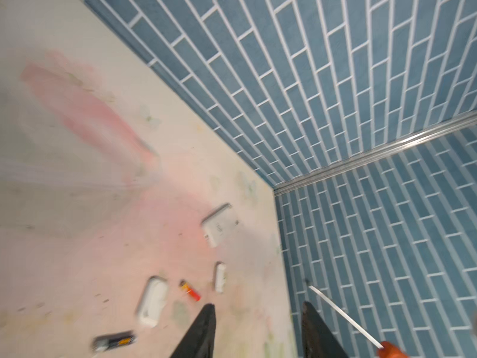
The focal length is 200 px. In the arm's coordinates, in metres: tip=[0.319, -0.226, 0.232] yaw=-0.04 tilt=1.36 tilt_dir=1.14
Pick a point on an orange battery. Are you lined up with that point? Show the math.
Orange battery: pixel (185, 286)
Where the gripper would land, going straight down: (36, 339)
Gap right in the image ≈ 0.154 m
Gap up in the image ≈ 0.076 m
Image right, in the arm's axes = (cos(yaw), sin(yaw)) = (cos(-0.04), sin(-0.04)) = (0.999, -0.040)
Image up, in the arm's axes = (-sin(yaw), cos(yaw)) = (0.040, 0.999)
Move = gap right × image right + gap up × image up = 0.154 × (0.999, -0.040) + 0.076 × (0.040, 0.999) = (0.157, 0.070) m
Goal = tip + move = (0.319, -0.226) + (0.157, 0.070) = (0.476, -0.156) m
Length of the move = √(0.157² + 0.070²) = 0.172 m
Lined up (within 0.02 m)? 0.172 ≥ 0.02, so no
